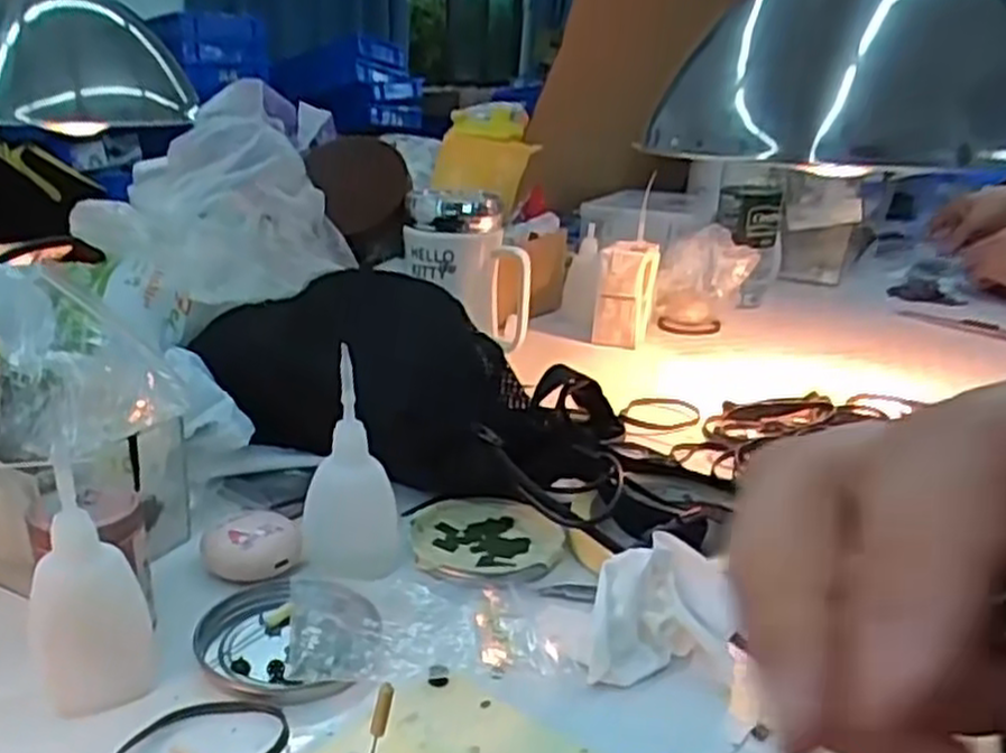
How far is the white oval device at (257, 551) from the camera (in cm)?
43.7
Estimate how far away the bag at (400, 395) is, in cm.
53.6
